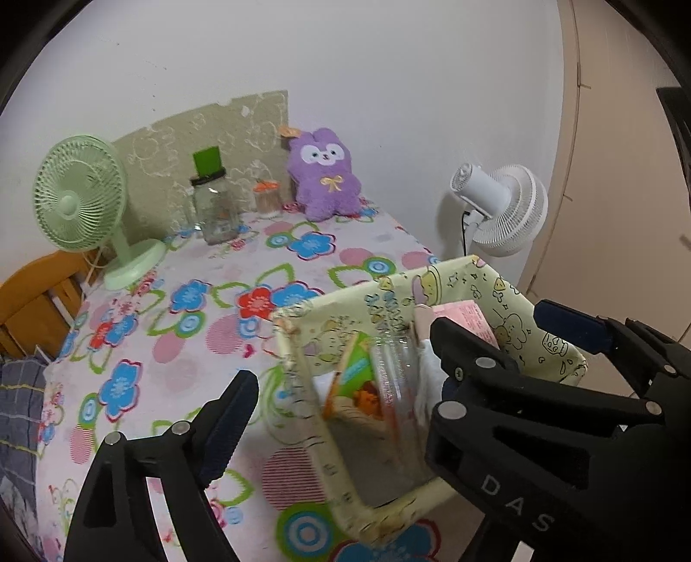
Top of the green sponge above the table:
0.180 m
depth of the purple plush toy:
0.475 m
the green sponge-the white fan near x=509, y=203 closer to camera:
The green sponge
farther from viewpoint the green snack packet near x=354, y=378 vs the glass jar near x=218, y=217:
The glass jar
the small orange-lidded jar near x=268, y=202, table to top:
0.078 m
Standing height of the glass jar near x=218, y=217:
0.121 m
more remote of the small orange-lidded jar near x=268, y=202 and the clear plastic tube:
The small orange-lidded jar
